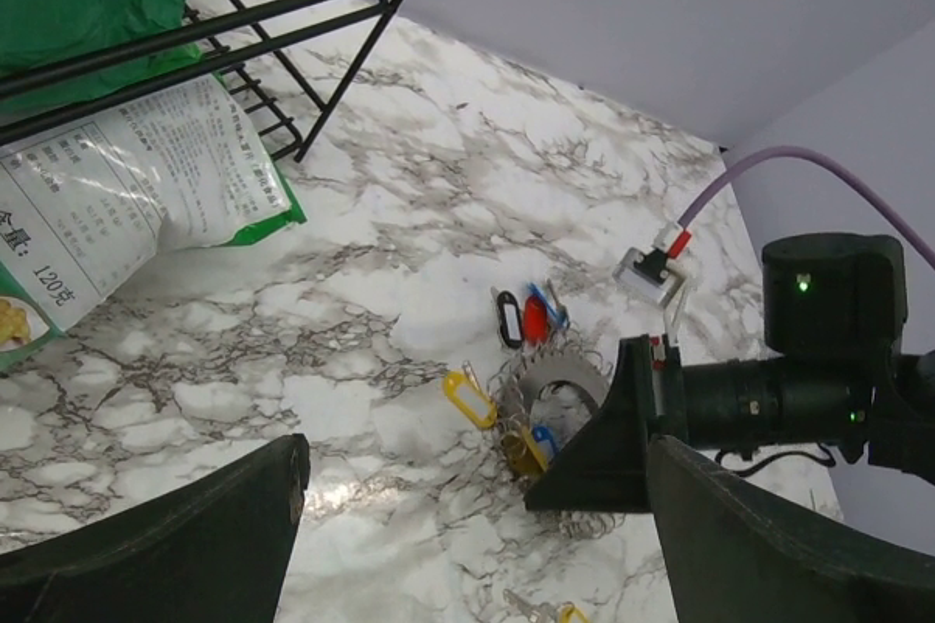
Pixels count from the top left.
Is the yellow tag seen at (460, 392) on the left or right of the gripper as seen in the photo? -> left
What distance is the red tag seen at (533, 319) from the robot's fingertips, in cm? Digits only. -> 36.0
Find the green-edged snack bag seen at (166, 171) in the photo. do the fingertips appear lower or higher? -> lower
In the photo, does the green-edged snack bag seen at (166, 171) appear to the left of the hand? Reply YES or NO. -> YES
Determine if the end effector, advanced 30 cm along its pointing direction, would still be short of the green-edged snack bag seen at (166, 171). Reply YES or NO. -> NO
